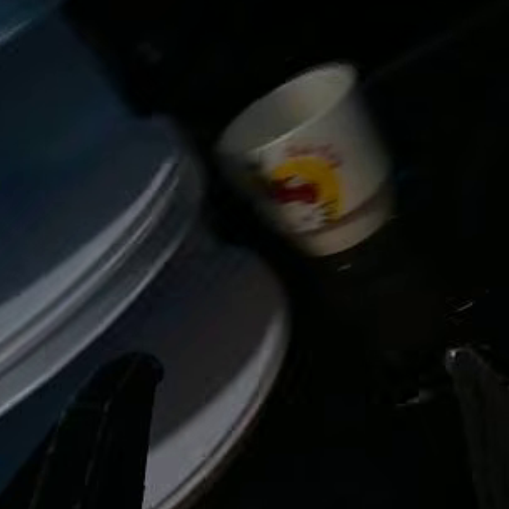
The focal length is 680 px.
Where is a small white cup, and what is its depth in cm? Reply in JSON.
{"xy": [304, 154], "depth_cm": 36.7}
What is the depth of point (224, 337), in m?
0.361
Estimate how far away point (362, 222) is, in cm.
39.7
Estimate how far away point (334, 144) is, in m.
0.368
